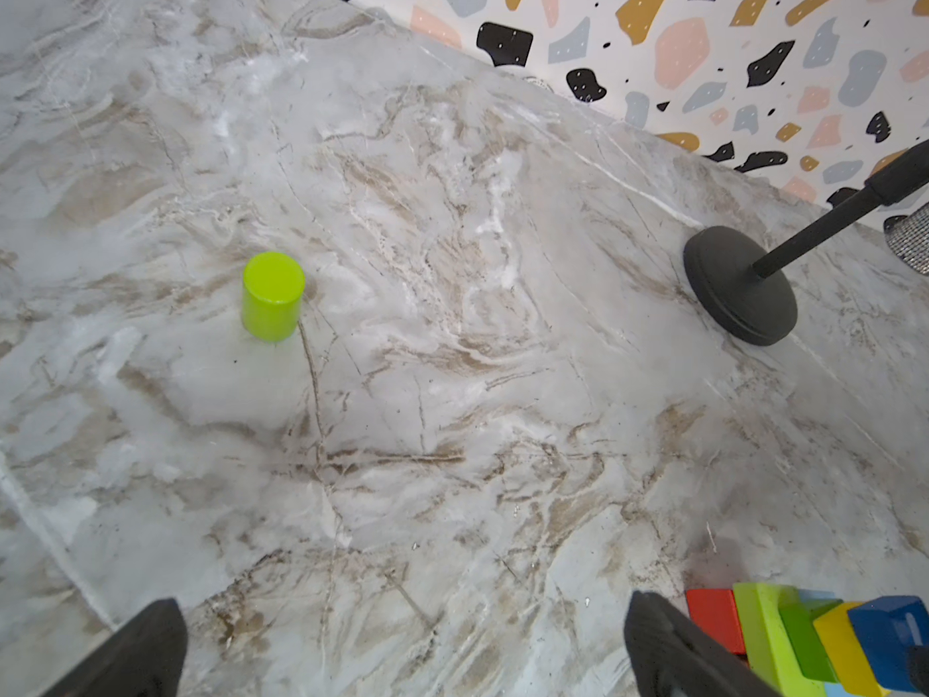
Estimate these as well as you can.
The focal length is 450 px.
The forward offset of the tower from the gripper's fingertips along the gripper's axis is 8.1 centimetres.
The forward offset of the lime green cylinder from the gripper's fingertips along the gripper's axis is 14.9 centimetres.
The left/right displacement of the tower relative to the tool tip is 18.8 centimetres right.
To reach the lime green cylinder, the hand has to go left.
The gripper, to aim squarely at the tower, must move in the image down.
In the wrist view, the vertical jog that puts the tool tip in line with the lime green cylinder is 1.7 centimetres up.
